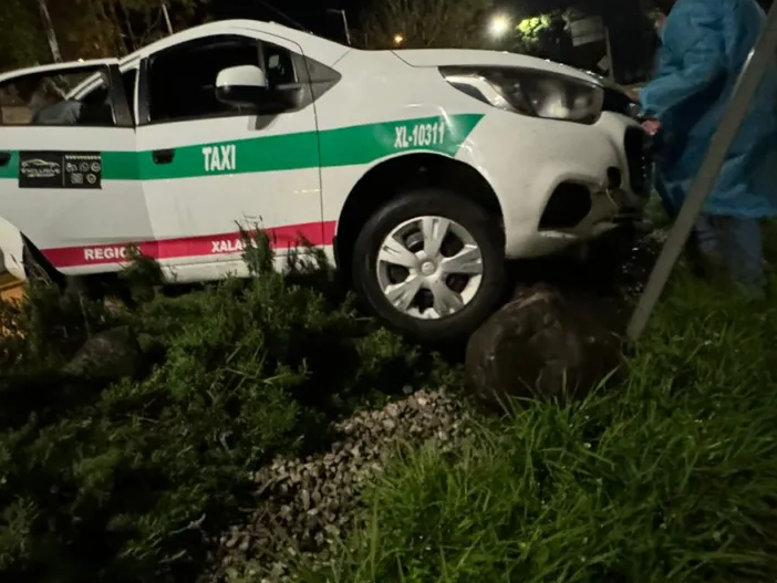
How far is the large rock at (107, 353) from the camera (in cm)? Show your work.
Edges: (63, 370), (141, 353)
Physical span ~ 36.3 cm
Apparent span = sqrt((141 - 63)**2 + (370 - 353)**2) = 80 px
Focal length ~ 710 px
Depth = focal length * physical span / apparent span = 710 * 36.3 / 80 = 322.2 cm
